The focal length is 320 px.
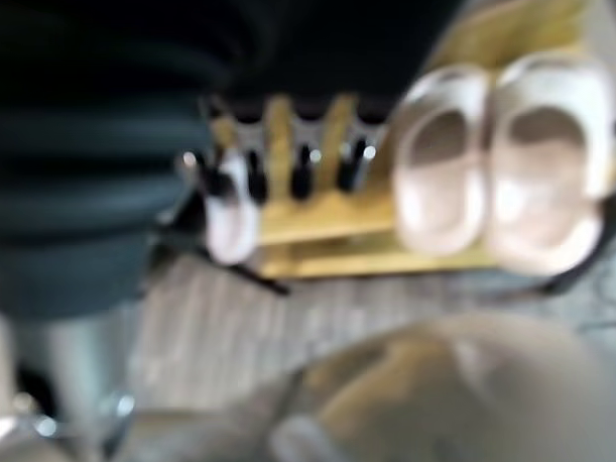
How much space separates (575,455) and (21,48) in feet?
0.612

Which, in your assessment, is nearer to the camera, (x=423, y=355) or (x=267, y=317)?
(x=423, y=355)

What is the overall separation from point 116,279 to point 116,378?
4.0 cm

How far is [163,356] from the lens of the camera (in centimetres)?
89.8

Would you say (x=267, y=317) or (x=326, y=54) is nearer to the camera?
(x=326, y=54)

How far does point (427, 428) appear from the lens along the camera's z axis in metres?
0.121

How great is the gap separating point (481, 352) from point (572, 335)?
0.050 meters

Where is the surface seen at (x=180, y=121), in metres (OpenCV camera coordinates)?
(-0.026, -0.022, 0.064)

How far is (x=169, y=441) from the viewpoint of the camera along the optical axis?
118 millimetres

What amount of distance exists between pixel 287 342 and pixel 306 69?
760 millimetres

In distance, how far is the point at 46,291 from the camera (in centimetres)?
6.6

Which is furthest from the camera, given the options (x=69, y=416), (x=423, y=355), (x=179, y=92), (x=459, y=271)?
(x=459, y=271)

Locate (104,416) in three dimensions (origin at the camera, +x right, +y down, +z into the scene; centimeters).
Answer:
(-7.0, 6.3, 10.2)

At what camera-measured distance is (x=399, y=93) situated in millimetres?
94

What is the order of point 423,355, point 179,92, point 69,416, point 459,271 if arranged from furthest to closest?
point 459,271 > point 423,355 > point 69,416 > point 179,92

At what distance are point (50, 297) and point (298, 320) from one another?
0.747 m

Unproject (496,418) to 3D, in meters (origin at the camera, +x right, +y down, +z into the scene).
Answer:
(0.072, 0.071, 0.123)

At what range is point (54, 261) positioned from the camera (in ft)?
0.210

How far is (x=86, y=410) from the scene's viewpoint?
3.44 inches

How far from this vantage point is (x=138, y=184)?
0.210ft

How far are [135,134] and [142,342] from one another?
3.557 ft

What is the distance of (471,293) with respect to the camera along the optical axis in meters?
0.687
